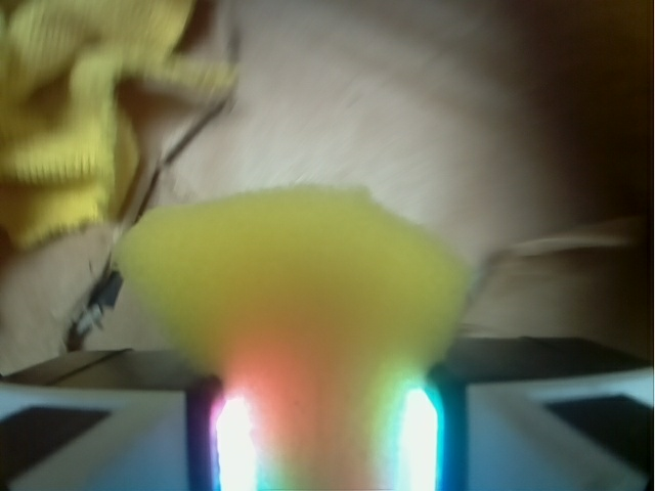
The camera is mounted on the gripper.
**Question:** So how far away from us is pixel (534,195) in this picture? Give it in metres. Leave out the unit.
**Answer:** 0.102

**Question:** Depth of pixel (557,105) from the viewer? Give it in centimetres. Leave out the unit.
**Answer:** 9.8

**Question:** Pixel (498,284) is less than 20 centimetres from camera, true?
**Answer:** Yes

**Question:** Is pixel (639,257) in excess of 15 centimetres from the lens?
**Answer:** No

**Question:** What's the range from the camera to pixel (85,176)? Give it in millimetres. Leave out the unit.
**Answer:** 97

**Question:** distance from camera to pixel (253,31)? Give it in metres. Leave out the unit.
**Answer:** 0.107

